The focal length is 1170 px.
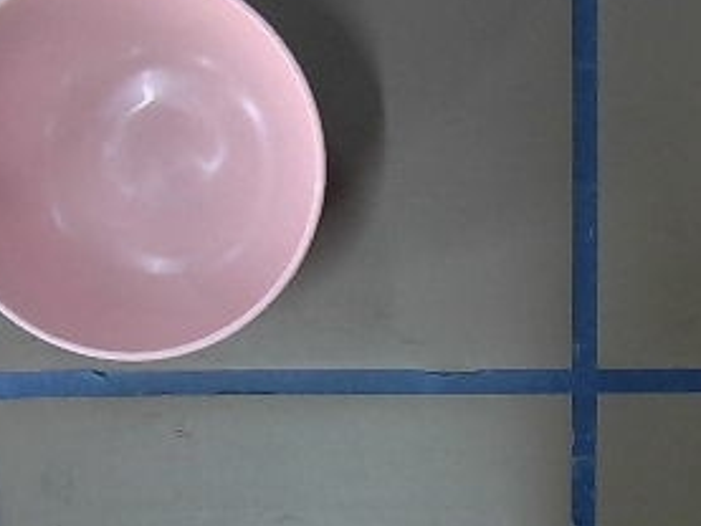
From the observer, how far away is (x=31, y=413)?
0.483 meters

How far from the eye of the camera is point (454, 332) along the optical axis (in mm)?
456

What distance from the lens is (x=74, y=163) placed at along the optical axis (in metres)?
0.465

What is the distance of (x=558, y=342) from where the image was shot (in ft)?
1.476

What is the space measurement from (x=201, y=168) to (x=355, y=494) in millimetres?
139

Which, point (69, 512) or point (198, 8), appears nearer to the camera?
point (198, 8)

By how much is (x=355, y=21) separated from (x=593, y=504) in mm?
208

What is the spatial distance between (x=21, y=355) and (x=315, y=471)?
0.403 feet

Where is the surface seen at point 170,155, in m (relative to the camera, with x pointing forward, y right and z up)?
(0.462, -0.066, 0.040)

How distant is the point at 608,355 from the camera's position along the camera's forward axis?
0.447 meters

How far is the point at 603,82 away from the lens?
444mm

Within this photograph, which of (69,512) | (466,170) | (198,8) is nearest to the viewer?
(198,8)

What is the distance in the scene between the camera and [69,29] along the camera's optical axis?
1.439 ft

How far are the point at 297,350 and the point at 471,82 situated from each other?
0.124 metres

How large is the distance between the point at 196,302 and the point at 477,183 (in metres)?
0.114

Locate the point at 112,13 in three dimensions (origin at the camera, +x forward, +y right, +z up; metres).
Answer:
(0.436, -0.081, 0.086)

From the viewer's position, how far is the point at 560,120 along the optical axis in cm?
44.7

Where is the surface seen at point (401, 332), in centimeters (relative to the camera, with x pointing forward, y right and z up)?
(45.9, 2.0, -2.7)

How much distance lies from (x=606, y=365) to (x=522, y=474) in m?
0.054

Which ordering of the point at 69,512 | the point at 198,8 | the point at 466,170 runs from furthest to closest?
the point at 69,512, the point at 466,170, the point at 198,8

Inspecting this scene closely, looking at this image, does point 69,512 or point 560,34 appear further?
point 69,512

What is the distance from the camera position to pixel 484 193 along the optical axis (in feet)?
1.483

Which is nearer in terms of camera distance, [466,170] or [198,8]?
[198,8]
